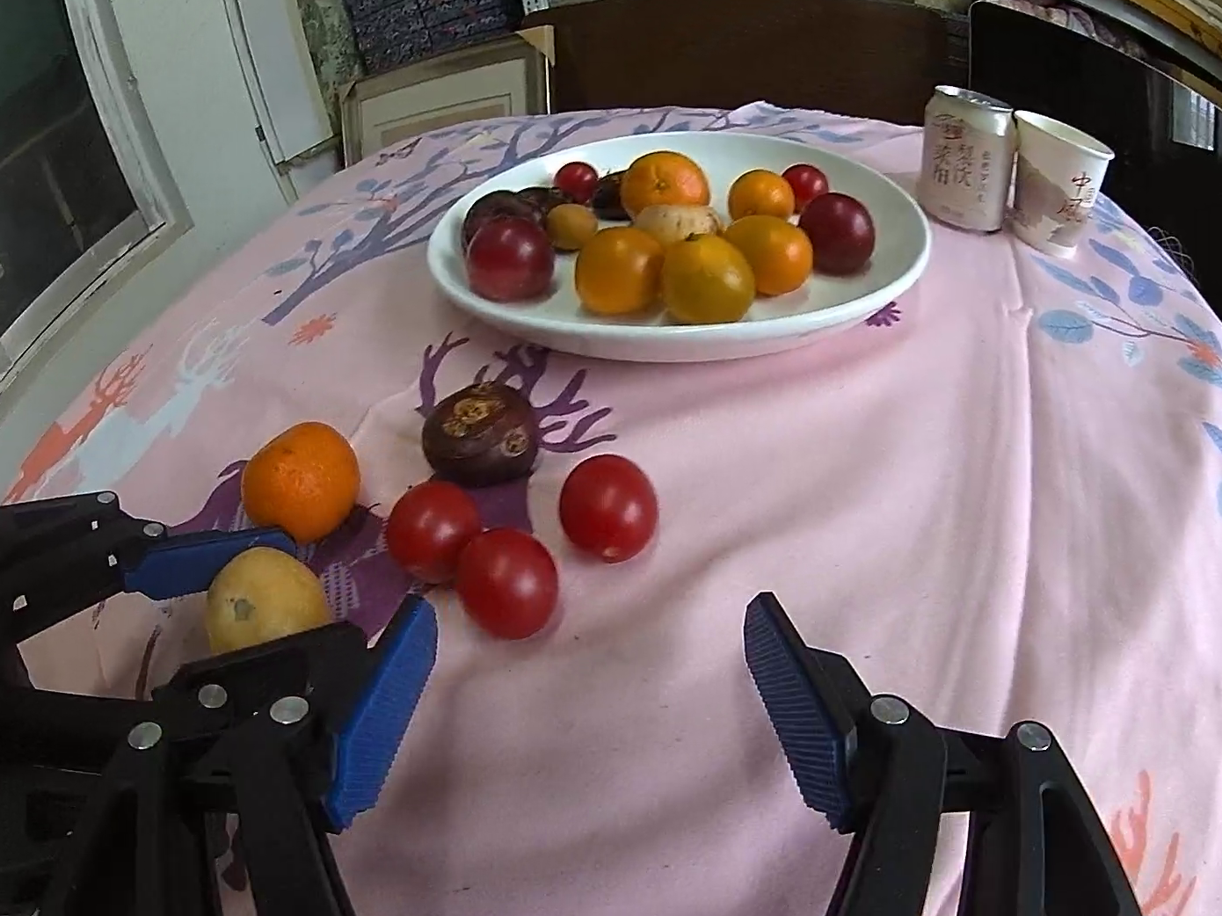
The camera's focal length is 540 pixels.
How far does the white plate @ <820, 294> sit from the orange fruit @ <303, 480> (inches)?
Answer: Close to 8.6 inches.
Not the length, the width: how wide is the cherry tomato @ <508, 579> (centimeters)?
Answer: Maybe 2.7 centimeters.
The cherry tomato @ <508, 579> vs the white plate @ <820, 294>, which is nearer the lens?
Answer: That's the cherry tomato.
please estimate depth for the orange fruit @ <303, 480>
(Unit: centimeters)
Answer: I'd say 15.7 centimeters.
